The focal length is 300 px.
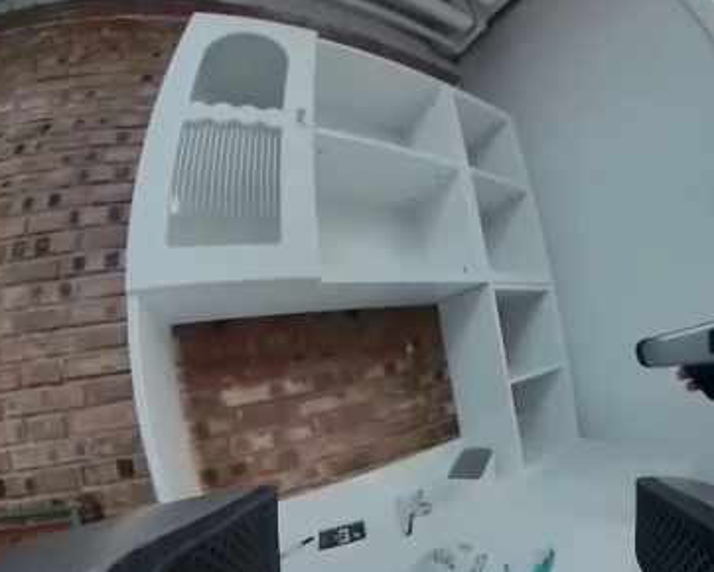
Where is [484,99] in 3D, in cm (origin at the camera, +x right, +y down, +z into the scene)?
(52.6, -89.8, 123.6)

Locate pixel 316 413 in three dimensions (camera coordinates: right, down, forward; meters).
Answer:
(-0.117, 0.324, 0.756)

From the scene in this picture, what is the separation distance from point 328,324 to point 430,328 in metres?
0.340

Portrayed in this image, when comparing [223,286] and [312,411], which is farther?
[312,411]

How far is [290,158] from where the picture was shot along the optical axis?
1.847ft

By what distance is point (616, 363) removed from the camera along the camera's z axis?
2.049 feet

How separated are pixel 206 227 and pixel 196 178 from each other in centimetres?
9.2

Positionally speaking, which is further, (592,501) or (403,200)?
(403,200)

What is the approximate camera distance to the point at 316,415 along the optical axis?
0.754 meters

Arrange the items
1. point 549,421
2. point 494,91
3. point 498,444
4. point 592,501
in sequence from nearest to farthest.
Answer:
point 592,501 → point 498,444 → point 549,421 → point 494,91

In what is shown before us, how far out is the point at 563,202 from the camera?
84.8cm

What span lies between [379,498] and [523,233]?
894 millimetres

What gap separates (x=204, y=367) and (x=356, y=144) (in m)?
0.605

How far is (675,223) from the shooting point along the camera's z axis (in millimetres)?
518

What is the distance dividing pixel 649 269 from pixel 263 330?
106.4cm

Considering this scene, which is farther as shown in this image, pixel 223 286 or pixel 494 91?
pixel 494 91

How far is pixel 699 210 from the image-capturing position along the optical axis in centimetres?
46.0

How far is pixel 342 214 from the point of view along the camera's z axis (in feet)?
2.840

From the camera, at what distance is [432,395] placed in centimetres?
88.6

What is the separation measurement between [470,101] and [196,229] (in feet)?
2.852

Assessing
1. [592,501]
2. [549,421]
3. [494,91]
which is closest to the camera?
[592,501]

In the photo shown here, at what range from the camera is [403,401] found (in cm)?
84.6

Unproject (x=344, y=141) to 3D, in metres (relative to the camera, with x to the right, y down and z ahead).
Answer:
(-0.038, -0.310, 0.647)
